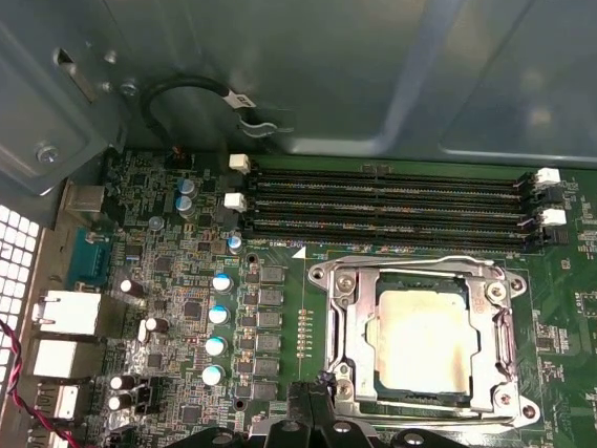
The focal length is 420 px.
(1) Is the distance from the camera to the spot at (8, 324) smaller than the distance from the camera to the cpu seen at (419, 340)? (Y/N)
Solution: Y.
